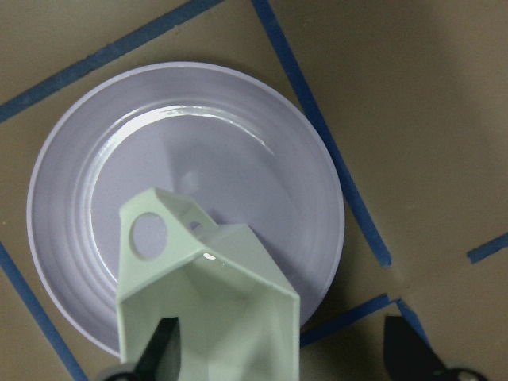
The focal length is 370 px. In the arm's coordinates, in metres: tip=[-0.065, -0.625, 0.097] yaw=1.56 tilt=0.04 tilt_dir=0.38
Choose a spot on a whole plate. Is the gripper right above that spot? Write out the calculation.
Whole plate: pixel (202, 131)
Where the gripper would land: (278, 291)
Error right in the image: about -0.046 m
Error up in the image: about 0.086 m
Image right, in the arm's axes = (cos(yaw), sin(yaw)) = (cos(1.56), sin(1.56)) = (0.011, 1.000)
Image up, in the arm's axes = (-sin(yaw), cos(yaw)) = (-1.000, 0.011)
Move = error right * image right + error up * image up = -0.046 * (0.011, 1.000) + 0.086 * (-1.000, 0.011) = (-0.087, -0.045) m
Goal = tip + move = (-0.065, -0.625) + (-0.087, -0.045) = (-0.152, -0.670) m
Distance to move = sqrt((-0.087)^2 + (-0.045)^2) = 0.098 m
Lined up (within 0.02 m)? 0.098 >= 0.02, so no
